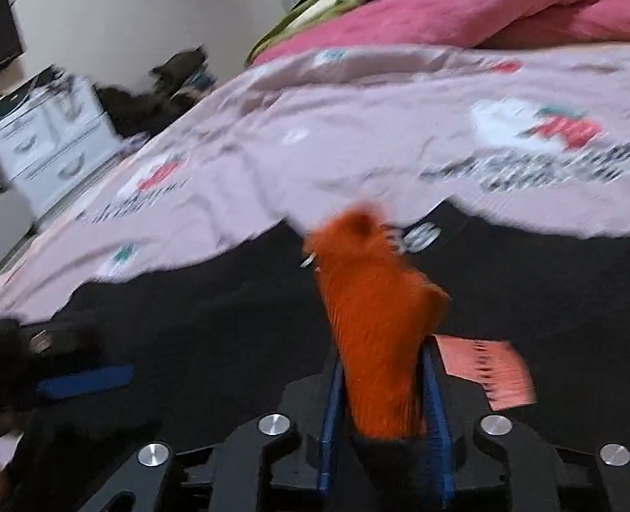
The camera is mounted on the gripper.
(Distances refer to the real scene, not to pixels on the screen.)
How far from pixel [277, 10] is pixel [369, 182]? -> 324.6cm.
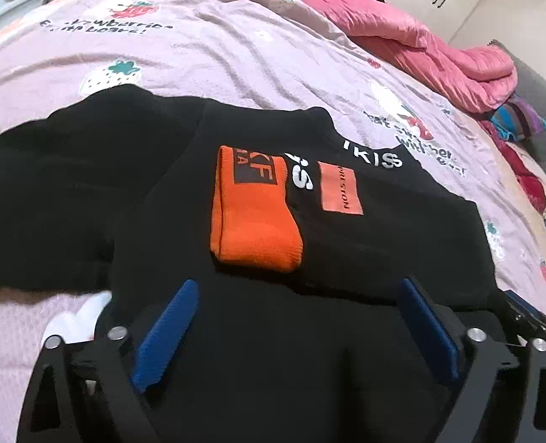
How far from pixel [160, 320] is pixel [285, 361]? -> 7.5cm.
